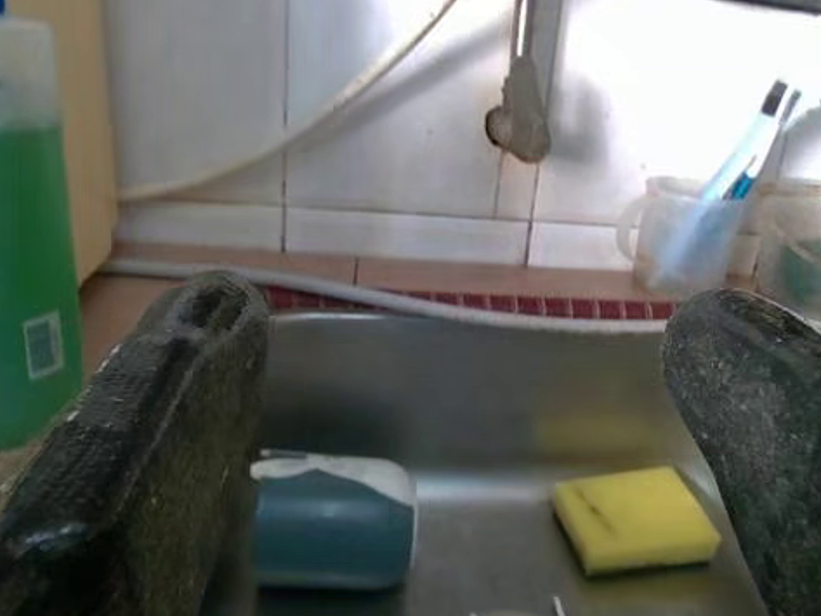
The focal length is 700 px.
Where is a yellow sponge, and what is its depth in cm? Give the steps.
Pixel: (636, 519)
Edge pixels: (566, 529), (703, 511)
Size in pixels = √((703 − 566)² + (529 − 511)²) = 138 px
Physical size ≈ 9.9 cm
Depth = focal length × physical size / size in pixels = 700 × 9.9 / 138 = 50.2 cm
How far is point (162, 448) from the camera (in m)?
0.065
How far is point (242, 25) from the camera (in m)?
0.482
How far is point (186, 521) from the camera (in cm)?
7.1
